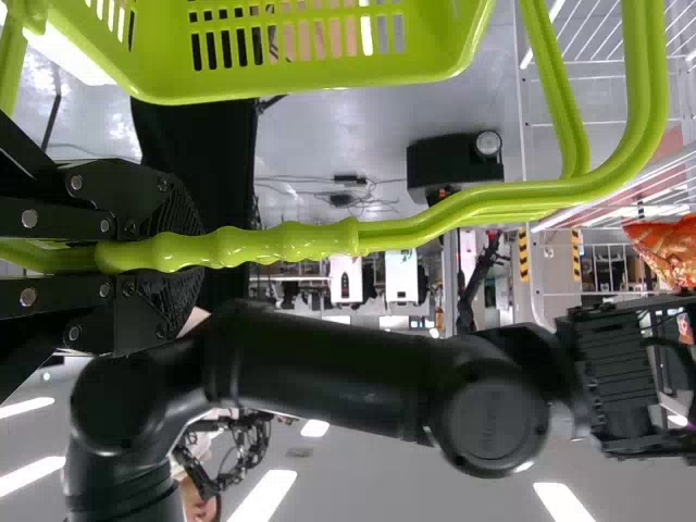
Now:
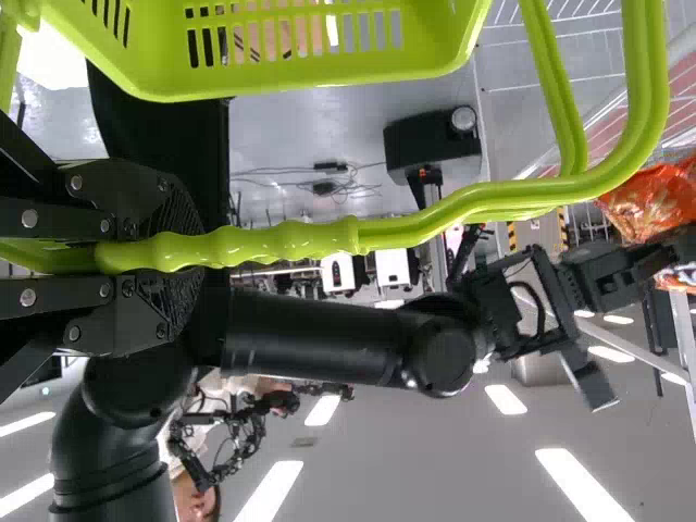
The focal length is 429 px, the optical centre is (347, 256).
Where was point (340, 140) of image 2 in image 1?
[362, 155]
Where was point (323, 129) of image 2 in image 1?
[347, 143]
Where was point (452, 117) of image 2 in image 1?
[477, 141]
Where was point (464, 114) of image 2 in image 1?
[489, 139]
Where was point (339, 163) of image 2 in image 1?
[359, 177]
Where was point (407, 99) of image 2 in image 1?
[433, 120]
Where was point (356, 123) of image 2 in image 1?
[380, 139]
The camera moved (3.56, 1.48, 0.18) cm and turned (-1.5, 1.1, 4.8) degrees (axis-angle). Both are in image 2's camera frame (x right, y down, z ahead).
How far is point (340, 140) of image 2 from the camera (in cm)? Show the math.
Match in image 1: (362, 155)
Lens distortion: small
With the camera's turn undone = (362, 155) rotated by (1.5, -1.1, -4.8) degrees = (345, 143)
Parallax in x = 345 - 340 = 5 px, too small to triangulate
Depth by eye ~ 292.4 cm
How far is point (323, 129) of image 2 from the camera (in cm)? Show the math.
Match in image 1: (347, 143)
Lens distortion: small
With the camera's turn undone = (347, 143) rotated by (1.5, -1.1, -4.8) degrees = (329, 132)
Parallax in x = 329 - 323 = 6 px, too small to triangulate
Depth by eye ~ 273.0 cm
